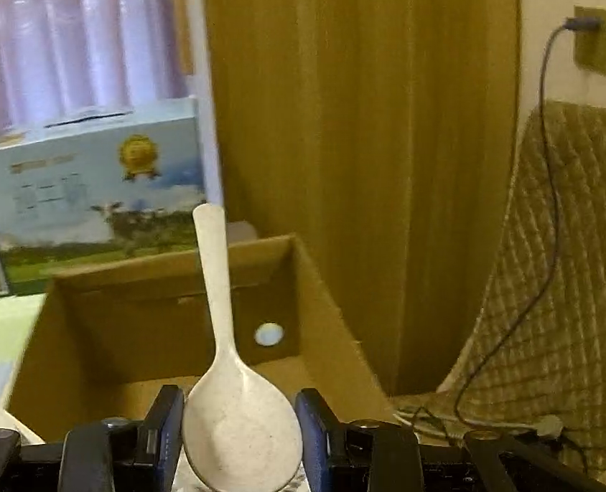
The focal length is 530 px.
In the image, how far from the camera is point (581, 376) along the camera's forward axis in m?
0.64

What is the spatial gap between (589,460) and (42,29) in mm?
1597

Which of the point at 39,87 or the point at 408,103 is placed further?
the point at 39,87

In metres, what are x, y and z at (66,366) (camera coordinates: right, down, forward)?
(-0.194, 0.100, 0.405)

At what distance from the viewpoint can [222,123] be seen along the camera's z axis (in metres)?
0.74

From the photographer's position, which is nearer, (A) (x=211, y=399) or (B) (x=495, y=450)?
(B) (x=495, y=450)

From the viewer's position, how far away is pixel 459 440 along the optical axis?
78.4 cm

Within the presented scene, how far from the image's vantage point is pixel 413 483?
7.5 cm

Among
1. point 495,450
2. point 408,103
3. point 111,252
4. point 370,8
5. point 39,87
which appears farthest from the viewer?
point 39,87

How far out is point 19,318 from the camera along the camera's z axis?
585 millimetres

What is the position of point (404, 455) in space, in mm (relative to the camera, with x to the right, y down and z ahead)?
(18, 35, 84)

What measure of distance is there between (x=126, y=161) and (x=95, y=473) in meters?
0.56

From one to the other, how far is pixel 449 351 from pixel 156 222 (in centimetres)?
66.6

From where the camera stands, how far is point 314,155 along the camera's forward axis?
0.80m

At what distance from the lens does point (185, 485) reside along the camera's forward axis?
312 mm

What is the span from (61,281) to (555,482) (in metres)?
0.42

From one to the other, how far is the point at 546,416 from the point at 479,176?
1.345 feet

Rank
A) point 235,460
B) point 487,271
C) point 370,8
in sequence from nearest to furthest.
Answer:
point 235,460 < point 370,8 < point 487,271

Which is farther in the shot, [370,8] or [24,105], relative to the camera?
[24,105]

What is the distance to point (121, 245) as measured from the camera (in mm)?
633

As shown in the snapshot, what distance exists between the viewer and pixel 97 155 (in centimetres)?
58.1

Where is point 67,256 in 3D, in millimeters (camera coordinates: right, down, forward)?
(-292, 11, 624)

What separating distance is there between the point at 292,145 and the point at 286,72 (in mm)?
108
